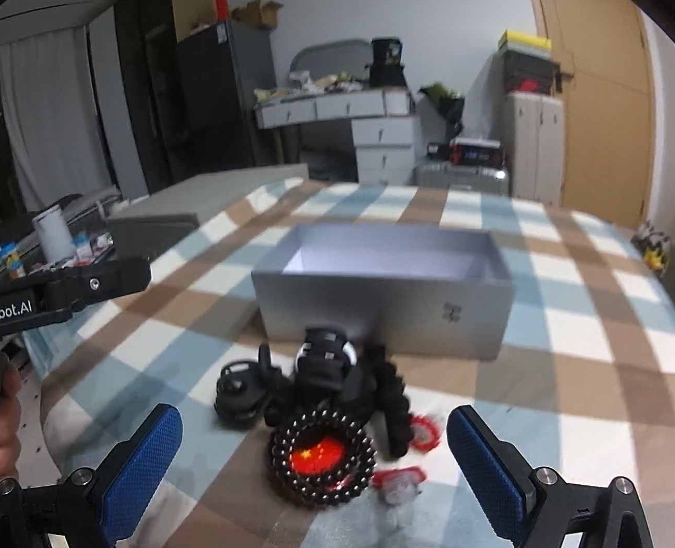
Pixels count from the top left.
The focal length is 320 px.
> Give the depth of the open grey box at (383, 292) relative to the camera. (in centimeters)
20.5
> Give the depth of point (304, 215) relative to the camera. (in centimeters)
53.5
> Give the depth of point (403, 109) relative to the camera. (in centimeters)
157.8
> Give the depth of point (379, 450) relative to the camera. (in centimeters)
15.7
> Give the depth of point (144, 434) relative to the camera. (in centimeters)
7.6
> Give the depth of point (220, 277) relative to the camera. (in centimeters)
36.4
